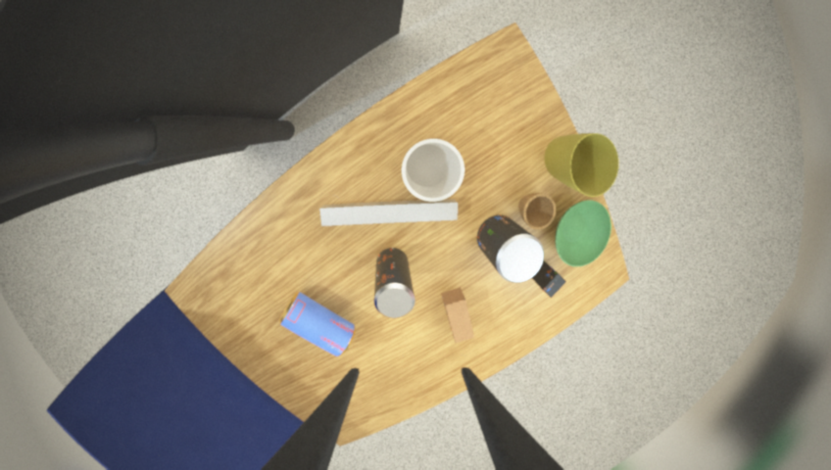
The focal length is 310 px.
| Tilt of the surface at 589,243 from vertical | 52° |
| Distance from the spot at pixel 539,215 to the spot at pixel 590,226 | 12.6 cm |
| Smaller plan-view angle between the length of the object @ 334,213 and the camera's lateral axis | 1° |
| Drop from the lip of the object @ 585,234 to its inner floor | 3.4 cm |
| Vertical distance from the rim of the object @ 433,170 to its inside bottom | 6.1 cm |
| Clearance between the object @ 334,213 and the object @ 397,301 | 4.8 cm |
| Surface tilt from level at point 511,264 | 0° |
